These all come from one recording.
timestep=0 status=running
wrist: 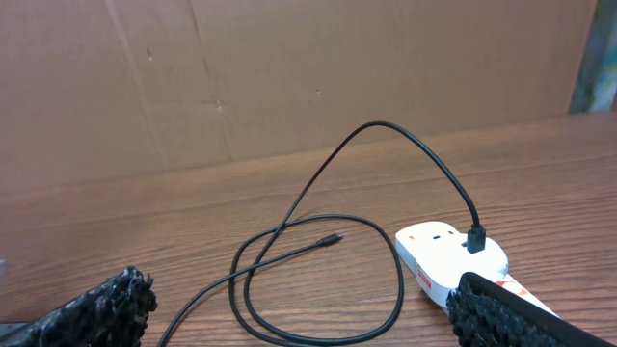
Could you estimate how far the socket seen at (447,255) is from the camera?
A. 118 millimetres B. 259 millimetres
B.
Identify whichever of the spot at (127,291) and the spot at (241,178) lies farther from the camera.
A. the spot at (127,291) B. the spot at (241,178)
B.
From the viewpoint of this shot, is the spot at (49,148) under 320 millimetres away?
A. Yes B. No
B.
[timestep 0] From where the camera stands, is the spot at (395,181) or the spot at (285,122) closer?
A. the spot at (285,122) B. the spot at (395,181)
B.
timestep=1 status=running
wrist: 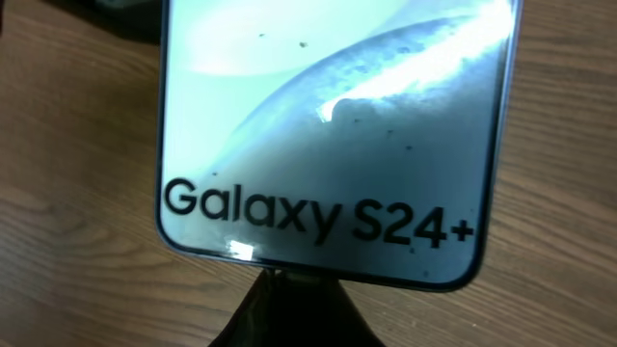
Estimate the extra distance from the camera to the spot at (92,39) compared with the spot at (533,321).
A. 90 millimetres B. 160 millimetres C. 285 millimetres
A.
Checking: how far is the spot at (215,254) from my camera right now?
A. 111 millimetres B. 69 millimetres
B.
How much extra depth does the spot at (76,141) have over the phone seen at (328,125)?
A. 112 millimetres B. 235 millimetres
B.
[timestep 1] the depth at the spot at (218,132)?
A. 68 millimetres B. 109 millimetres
A.
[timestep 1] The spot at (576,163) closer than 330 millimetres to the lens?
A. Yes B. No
A.
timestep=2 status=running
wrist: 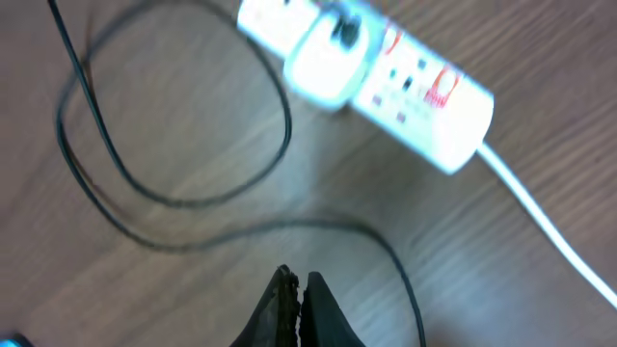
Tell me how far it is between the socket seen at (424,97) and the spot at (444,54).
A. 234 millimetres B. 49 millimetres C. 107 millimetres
B.
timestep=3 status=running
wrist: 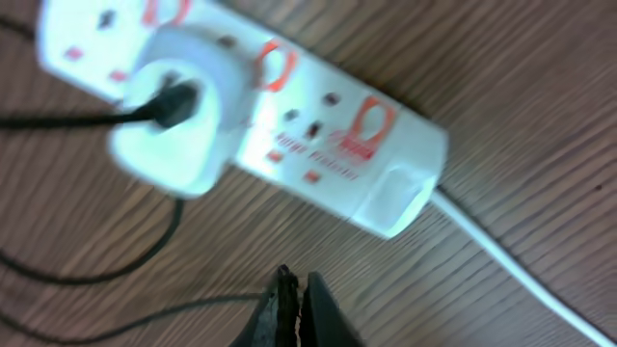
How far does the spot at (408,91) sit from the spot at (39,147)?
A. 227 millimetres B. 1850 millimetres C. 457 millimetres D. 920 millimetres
A.
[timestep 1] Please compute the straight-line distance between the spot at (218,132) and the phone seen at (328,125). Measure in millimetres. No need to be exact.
24 millimetres
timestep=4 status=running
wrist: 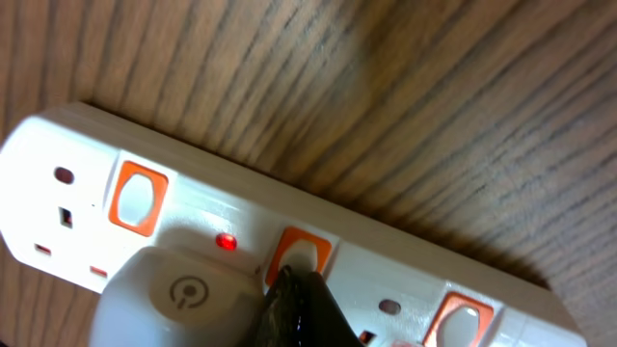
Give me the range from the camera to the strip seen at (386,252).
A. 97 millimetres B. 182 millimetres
A.
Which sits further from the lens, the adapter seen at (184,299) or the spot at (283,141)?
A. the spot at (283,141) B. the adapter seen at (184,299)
A.
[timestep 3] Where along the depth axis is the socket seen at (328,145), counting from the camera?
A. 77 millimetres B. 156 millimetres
B.
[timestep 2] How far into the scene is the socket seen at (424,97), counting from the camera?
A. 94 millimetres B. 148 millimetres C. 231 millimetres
C.
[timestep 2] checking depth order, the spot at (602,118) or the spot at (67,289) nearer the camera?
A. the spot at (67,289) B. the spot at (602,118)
B.
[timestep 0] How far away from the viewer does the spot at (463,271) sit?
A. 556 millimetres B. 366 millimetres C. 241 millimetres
C.
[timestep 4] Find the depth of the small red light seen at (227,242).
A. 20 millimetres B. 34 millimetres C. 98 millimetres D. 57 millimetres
C.
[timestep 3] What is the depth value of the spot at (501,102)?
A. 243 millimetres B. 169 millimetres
B.
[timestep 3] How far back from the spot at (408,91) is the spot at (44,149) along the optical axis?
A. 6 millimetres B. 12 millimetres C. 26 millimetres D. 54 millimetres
C.
